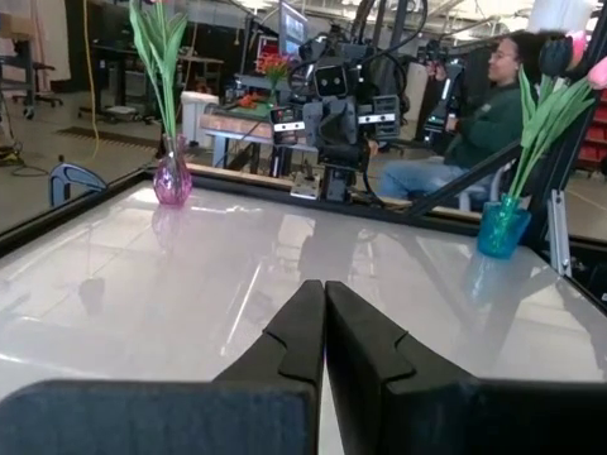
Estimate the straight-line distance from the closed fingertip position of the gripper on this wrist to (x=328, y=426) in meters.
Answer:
0.221

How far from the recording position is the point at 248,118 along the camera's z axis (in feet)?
5.923

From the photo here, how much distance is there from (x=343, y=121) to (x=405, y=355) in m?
0.559

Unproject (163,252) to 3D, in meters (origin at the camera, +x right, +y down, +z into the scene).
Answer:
(-0.175, 0.031, 0.507)

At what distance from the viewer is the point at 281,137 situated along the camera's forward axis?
0.609m

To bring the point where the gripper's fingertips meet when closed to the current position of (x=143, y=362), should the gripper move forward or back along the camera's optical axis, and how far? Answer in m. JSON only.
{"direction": "forward", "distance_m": 0.215}

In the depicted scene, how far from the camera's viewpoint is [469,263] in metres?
0.627

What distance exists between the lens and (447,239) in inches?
28.18

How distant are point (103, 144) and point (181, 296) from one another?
4.411 metres

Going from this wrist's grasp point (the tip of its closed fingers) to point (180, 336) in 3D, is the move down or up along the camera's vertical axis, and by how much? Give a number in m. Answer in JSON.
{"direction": "down", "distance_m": 0.078}

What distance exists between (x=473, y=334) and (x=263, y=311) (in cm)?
22.7

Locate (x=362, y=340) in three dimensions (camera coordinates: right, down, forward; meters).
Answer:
(0.010, 0.020, 0.071)

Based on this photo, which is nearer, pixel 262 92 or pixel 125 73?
pixel 262 92

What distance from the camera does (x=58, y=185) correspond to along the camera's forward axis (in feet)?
2.075

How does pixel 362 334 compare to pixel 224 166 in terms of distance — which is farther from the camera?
pixel 224 166

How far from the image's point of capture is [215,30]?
493.0 centimetres

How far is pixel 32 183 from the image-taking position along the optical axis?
9.935 ft

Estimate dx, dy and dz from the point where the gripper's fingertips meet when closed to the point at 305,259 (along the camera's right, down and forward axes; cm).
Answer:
(-0.4, 2.3, 44.2)

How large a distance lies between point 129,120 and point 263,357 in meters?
5.973

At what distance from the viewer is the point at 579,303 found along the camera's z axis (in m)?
0.555

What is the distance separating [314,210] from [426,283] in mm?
268

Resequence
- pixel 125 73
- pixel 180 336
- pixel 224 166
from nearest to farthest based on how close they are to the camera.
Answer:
pixel 180 336 → pixel 224 166 → pixel 125 73

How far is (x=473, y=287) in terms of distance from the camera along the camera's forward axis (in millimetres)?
553

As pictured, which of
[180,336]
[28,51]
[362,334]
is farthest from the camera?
[28,51]

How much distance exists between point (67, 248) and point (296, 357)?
19.73 inches

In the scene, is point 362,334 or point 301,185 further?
point 301,185

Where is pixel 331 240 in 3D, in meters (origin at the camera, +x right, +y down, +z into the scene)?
(0.043, 0.020, 0.629)
